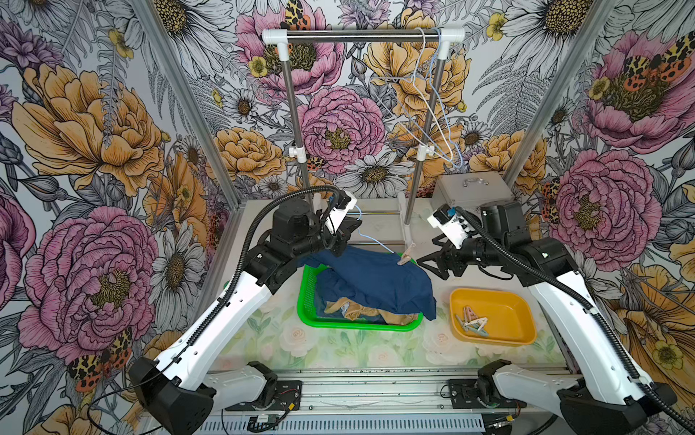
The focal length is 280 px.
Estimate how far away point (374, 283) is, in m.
0.762
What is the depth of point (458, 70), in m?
0.864
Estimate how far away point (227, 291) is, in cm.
45.1
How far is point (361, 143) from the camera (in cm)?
105.7
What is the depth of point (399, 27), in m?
0.782
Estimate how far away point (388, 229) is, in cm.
113.0
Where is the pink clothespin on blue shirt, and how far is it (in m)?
(470, 314), 0.887 m
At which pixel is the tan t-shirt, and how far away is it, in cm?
(351, 311), 80.4 cm
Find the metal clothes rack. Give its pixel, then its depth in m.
(282, 36), 0.590 m
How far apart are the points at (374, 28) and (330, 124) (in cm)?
32.2
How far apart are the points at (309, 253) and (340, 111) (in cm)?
60.4
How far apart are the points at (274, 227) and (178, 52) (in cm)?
71.1
